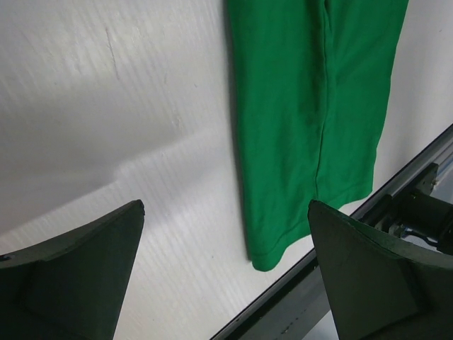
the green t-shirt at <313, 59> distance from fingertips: 14.5 centimetres.
